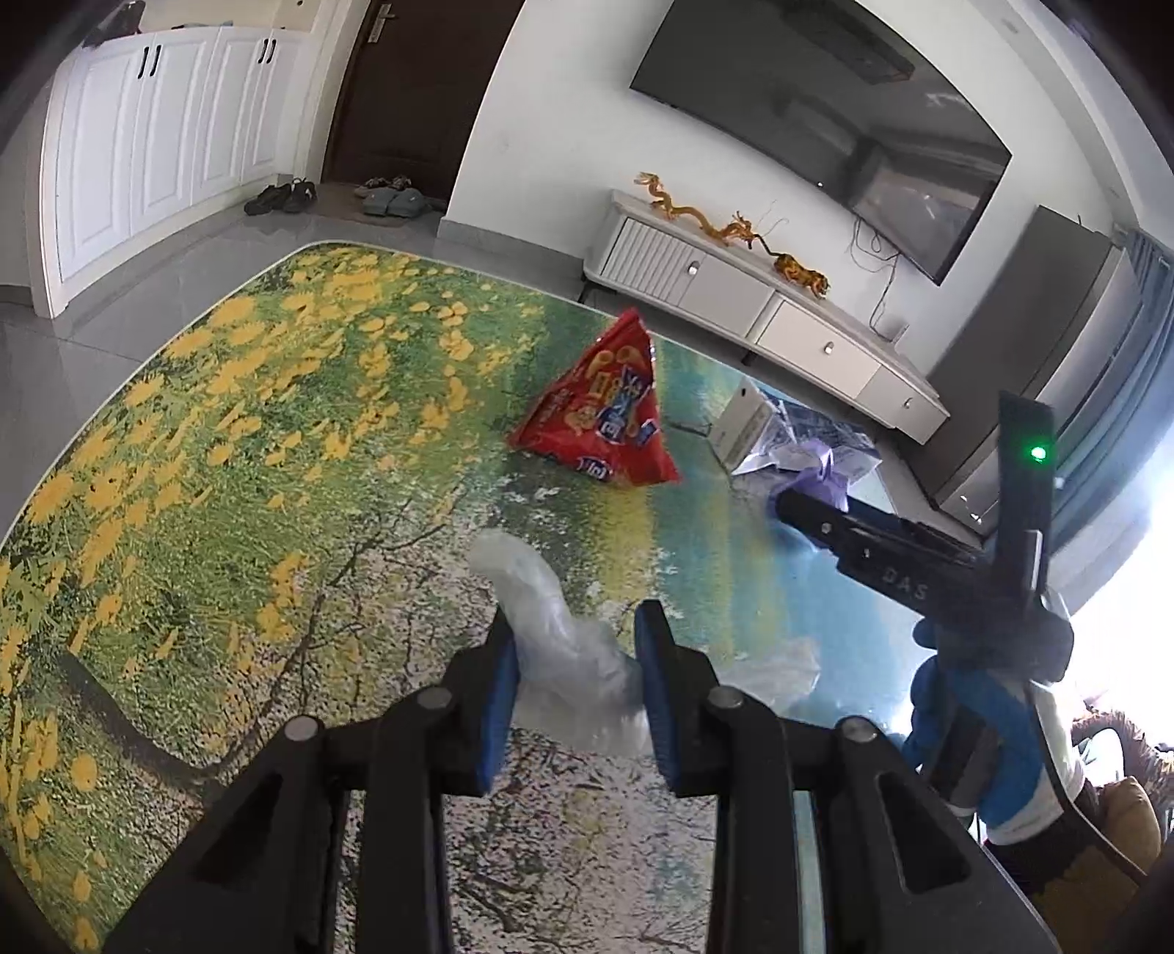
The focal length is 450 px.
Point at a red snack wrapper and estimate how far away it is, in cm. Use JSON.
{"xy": [596, 422], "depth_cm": 21.9}
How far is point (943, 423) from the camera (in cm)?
166.6
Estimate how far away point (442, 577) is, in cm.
16.3
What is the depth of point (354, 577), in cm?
14.9
